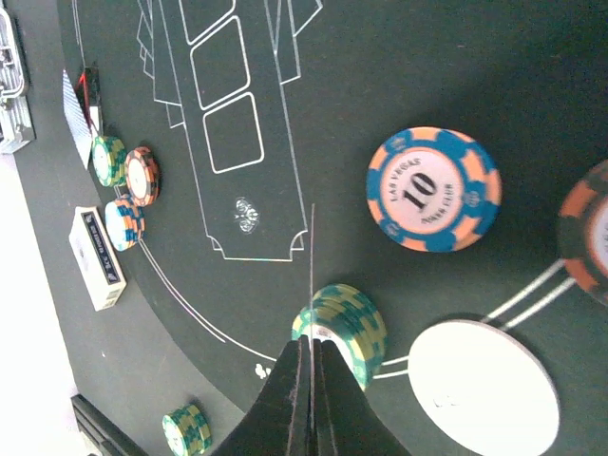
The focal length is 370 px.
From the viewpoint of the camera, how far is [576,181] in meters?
0.094

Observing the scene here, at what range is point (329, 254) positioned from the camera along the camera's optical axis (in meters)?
0.161

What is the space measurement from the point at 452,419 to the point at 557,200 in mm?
82

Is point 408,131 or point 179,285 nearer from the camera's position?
point 408,131

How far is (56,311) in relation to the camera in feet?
2.137

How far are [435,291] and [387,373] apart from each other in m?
0.046

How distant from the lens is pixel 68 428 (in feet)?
2.371

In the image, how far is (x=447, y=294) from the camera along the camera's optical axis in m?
0.126

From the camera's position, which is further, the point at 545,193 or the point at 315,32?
the point at 315,32

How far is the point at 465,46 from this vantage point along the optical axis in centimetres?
10.7

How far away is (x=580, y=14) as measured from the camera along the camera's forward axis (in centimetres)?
8.8

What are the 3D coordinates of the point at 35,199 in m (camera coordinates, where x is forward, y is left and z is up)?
(0.583, 0.419, 0.048)

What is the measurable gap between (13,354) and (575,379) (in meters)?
0.847

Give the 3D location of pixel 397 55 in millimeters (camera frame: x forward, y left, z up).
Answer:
(121, -32, 57)

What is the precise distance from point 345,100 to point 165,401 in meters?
0.334

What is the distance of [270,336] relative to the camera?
20.5 cm

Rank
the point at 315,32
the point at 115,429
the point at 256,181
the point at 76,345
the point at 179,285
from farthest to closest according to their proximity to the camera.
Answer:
1. the point at 76,345
2. the point at 115,429
3. the point at 179,285
4. the point at 256,181
5. the point at 315,32
